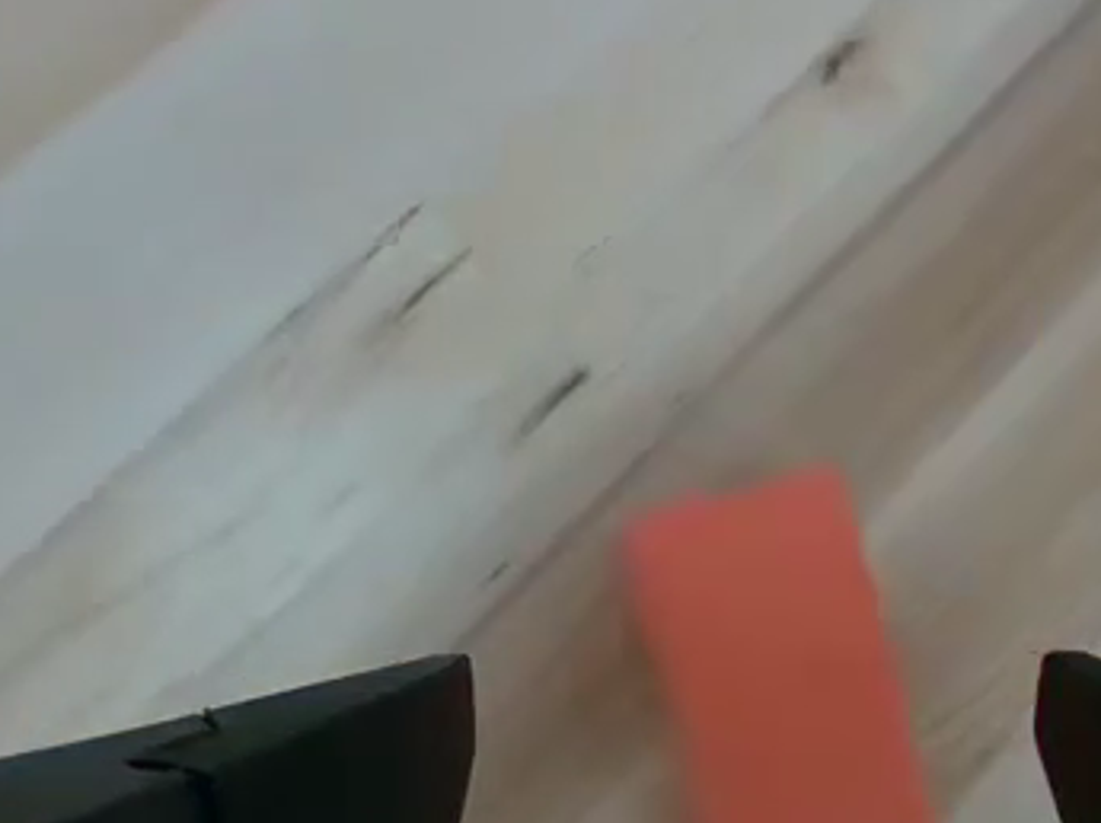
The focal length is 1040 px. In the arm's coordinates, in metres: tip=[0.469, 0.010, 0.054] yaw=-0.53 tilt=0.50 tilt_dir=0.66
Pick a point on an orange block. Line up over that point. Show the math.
Orange block: at (757, 598)
Going straight down, the gripper lands at: (705, 693)
Error right in the picture ~ 0.007 m
Error up in the picture ~ 0.012 m
Picture right, in the arm's axes = (cos(yaw), sin(yaw)) = (cos(-0.53), sin(-0.53)) = (0.863, -0.506)
Picture up, in the arm's axes = (-sin(yaw), cos(yaw)) = (0.506, 0.863)
Move = error right * picture right + error up * picture up = 0.007 * (0.863, -0.506) + 0.012 * (0.506, 0.863) = (0.012, 0.007) m
Target = tip + move = (0.469, 0.010) + (0.012, 0.007) = (0.481, 0.017) m
Length of the move = sqrt(0.012**2 + 0.007**2) = 0.014 m
Already lined up (within 0.02 m)? 0.014 < 0.02, so yes
